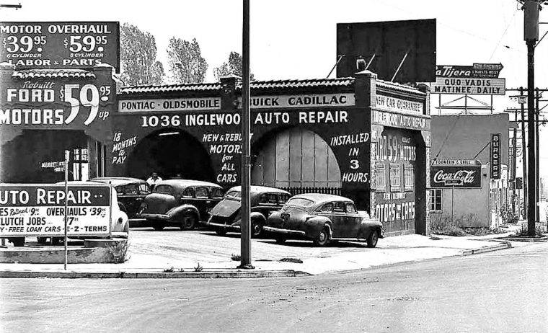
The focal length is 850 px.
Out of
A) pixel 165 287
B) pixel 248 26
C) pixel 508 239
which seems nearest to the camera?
pixel 165 287

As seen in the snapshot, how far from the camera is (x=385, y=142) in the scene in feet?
109

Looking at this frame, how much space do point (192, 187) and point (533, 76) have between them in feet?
55.8

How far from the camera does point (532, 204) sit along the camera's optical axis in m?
38.1

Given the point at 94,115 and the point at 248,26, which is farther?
the point at 94,115

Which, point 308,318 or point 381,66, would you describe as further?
point 381,66

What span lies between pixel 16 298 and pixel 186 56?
2304 inches

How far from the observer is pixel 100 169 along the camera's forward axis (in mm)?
36688

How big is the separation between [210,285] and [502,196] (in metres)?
41.2

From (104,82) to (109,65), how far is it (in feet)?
2.40

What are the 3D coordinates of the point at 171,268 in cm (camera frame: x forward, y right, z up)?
(1886, -228, -227)

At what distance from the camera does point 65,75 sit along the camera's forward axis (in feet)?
114

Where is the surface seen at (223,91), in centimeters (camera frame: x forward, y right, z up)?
(3359, -198, 298)

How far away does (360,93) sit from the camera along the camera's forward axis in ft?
103

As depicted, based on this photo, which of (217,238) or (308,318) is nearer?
(308,318)

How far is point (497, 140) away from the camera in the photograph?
48.7 meters

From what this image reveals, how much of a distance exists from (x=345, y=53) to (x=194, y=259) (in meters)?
22.8

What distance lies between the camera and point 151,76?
7038 cm

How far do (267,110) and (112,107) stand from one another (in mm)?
6819

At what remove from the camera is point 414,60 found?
39469mm

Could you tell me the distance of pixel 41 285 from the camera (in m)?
16.0

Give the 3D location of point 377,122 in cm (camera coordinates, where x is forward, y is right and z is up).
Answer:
(3162, 386, 165)

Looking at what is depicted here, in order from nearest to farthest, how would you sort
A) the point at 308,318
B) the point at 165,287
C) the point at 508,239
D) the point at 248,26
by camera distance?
1. the point at 308,318
2. the point at 165,287
3. the point at 248,26
4. the point at 508,239
